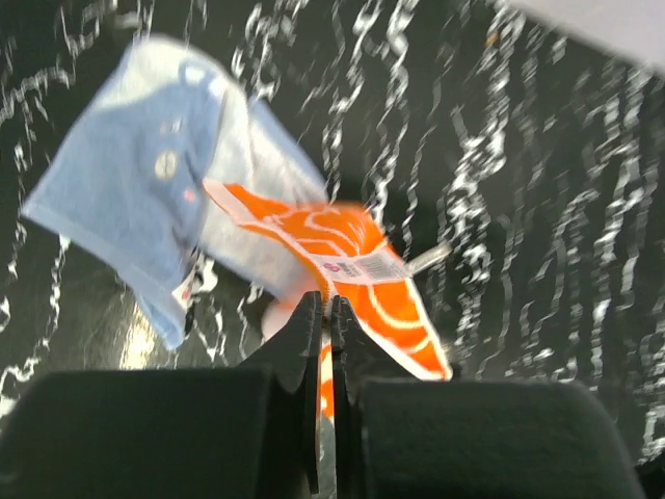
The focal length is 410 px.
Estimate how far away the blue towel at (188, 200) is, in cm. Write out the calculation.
Real size ≈ 25.0 cm
Opposite edges: (88, 107), (285, 289)
Size in the image = √((285 - 88)² + (289 - 107)²) = 268 px
Distance = focal length · real size / size in the image = 410 · 25.0 / 268 = 38.2 cm
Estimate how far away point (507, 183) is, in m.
0.485
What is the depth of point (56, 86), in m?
0.371
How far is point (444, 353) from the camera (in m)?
0.452
